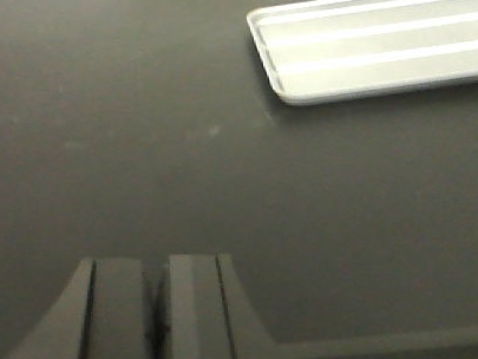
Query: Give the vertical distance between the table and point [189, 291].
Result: 145 mm
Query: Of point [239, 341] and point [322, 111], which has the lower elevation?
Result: point [322, 111]
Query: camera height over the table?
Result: 227 mm
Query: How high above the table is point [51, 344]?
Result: 154 mm
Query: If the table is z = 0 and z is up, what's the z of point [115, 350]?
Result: 149 mm
